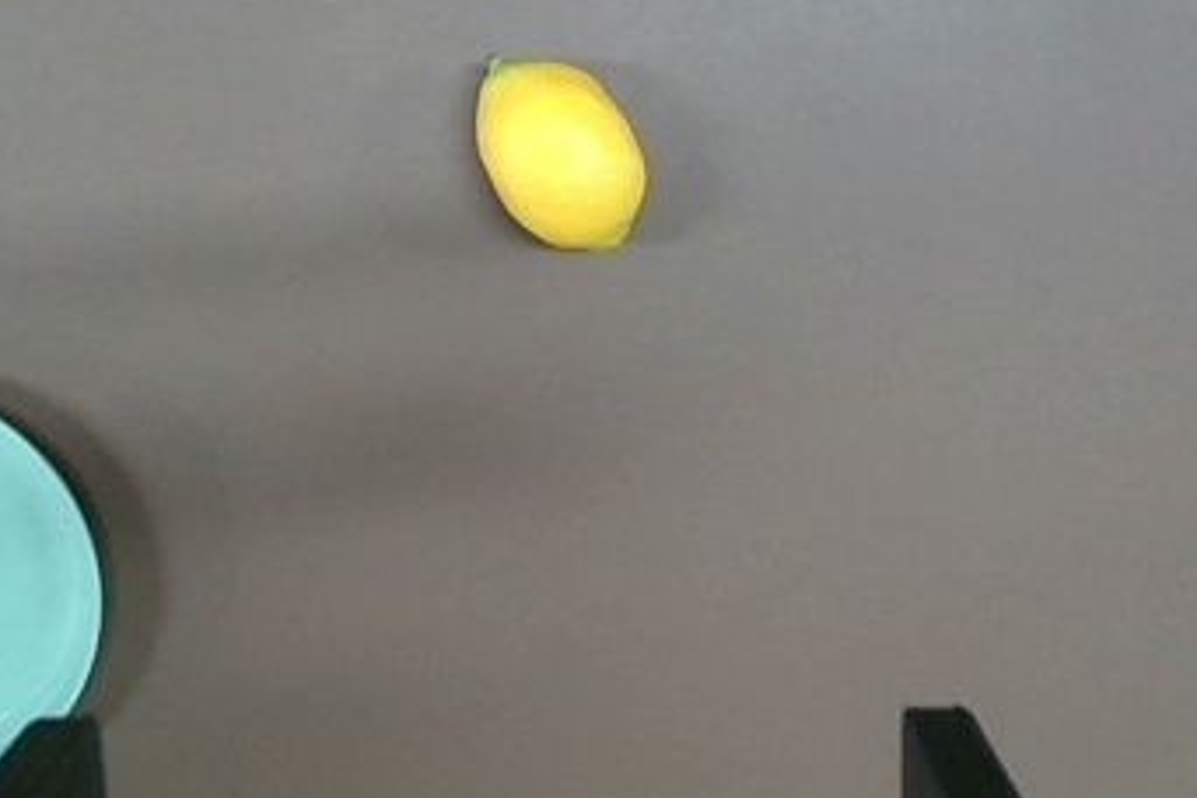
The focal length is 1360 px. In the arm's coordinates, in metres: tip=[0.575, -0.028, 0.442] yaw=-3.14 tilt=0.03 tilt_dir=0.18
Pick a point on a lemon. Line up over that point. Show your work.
Lemon: at (561, 152)
Spot straight below the gripper: (592, 251)
Error right in the image: about -0.011 m
Error up in the image: about 0.047 m
Image right, in the arm's axes = (cos(yaw), sin(yaw)) = (cos(-3.14), sin(-3.14)) = (-1.000, -0.002)
Image up, in the arm's axes = (-sin(yaw), cos(yaw)) = (0.002, -1.000)
Move = error right * image right + error up * image up = -0.011 * (-1.000, -0.002) + 0.047 * (0.002, -1.000) = (0.011, -0.047) m
Goal = tip + move = (0.575, -0.028) + (0.011, -0.047) = (0.586, -0.075) m
Length of the move = sqrt(0.011^2 + (-0.047)^2) = 0.048 m
Already lined up (within 0.02 m)? 0.048 >= 0.02, so no
